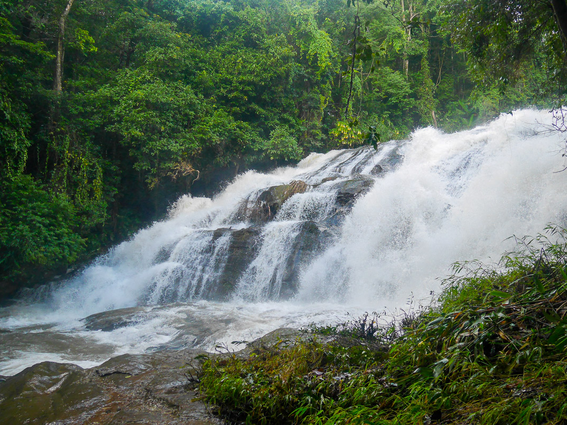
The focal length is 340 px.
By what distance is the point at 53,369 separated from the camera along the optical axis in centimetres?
439

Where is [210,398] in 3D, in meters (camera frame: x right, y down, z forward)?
(-0.62, 1.59, 2.92)

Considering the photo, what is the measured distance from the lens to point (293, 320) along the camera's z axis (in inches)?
284

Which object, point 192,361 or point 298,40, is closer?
point 192,361

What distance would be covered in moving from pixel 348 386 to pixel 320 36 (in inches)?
821

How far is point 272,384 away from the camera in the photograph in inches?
105

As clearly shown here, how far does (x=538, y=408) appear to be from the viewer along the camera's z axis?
147 centimetres

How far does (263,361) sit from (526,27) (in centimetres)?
550

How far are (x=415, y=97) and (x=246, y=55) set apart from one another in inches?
542

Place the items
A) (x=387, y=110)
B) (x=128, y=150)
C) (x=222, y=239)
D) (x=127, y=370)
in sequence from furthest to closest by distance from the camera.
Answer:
1. (x=387, y=110)
2. (x=128, y=150)
3. (x=222, y=239)
4. (x=127, y=370)

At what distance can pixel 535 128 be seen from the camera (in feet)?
34.6

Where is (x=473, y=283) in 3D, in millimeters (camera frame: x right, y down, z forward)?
(1814, 678, 3174)

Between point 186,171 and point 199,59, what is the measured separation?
22.6 ft

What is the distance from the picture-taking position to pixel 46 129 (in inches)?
489

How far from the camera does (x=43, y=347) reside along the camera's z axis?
24.1 ft

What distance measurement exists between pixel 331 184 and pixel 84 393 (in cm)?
1004

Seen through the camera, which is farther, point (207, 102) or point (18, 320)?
point (207, 102)

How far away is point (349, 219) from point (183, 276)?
5.58 metres

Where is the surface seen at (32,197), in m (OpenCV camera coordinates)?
(-7.49, -0.44, 10.42)

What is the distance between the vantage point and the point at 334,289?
8879 mm

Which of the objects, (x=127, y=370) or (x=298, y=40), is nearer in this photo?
(x=127, y=370)

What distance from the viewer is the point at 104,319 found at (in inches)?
336

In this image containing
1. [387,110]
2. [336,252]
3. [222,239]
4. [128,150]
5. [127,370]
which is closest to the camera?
[127,370]
